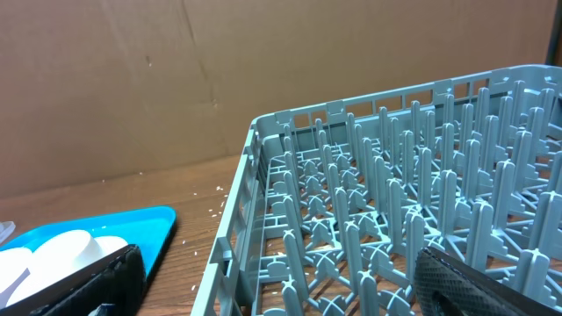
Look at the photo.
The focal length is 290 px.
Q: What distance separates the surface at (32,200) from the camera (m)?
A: 0.656
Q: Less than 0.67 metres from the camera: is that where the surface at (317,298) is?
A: Yes
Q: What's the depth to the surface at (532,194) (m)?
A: 0.338
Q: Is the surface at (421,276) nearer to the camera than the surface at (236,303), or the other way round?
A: surface at (421,276)
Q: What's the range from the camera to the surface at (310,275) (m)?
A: 0.305
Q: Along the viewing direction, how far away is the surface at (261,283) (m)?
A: 0.302
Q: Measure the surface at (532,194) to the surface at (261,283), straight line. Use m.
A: 0.337
